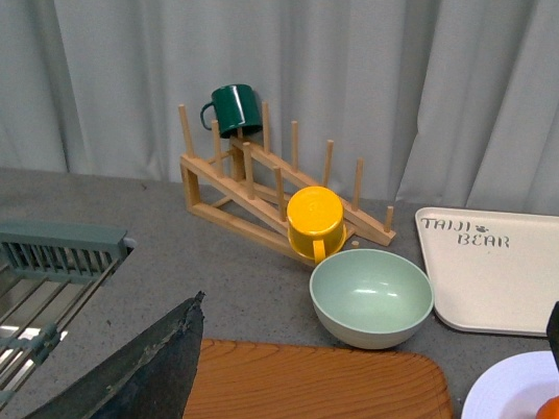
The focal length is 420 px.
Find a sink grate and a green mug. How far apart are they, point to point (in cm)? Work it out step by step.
Sink grate: pixel (52, 264), depth ≈ 63.9 cm
Green mug: pixel (235, 107), depth ≈ 65.5 cm
Difference in the image plane ≈ 37.3 cm
Depth difference = 65.5 − 63.9 = 1.6 cm
Total distance = √(difference in the image plane² + depth difference²) = √(37.3² + 1.6²) = 37.3 cm
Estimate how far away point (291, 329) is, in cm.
48.2
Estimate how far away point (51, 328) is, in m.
0.484
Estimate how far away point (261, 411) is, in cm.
38.0
